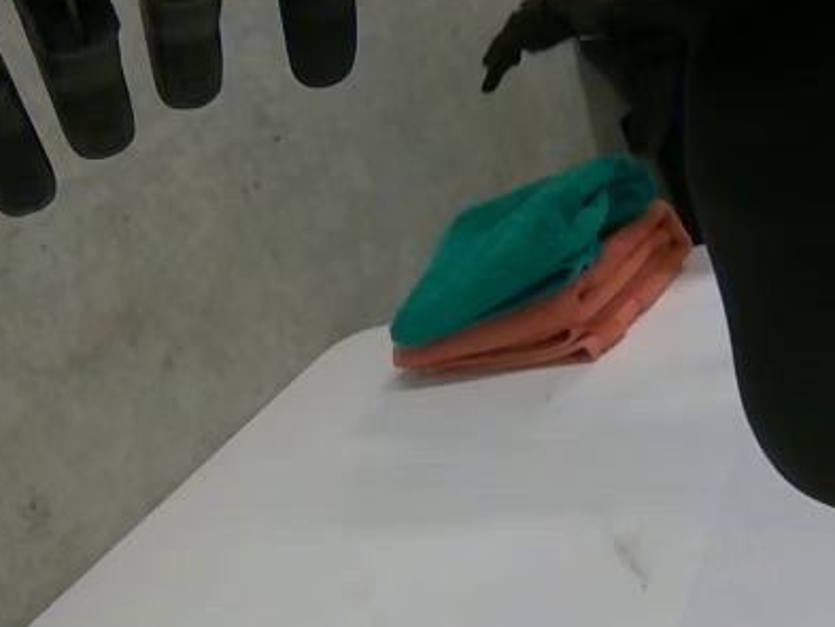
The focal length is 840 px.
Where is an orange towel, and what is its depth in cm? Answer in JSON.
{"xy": [589, 315], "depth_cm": 61.7}
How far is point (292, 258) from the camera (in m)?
1.00
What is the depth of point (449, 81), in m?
1.30
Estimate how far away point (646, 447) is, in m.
0.50
